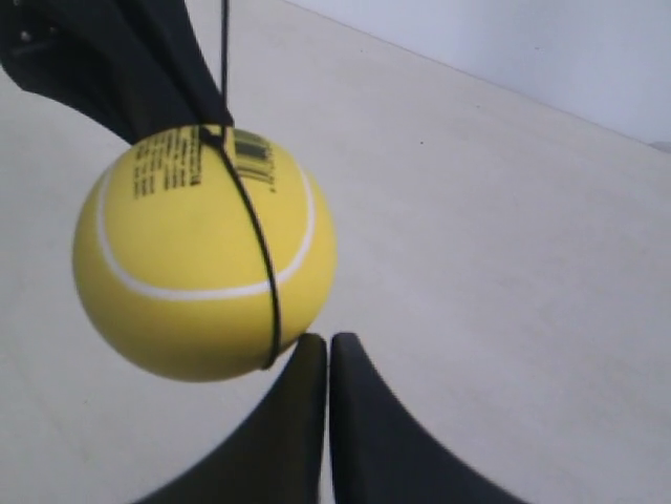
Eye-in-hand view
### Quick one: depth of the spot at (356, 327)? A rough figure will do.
Close to 29 cm.

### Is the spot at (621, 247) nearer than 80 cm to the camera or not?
yes

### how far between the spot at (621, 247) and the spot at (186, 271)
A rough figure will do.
Roughly 32 cm.

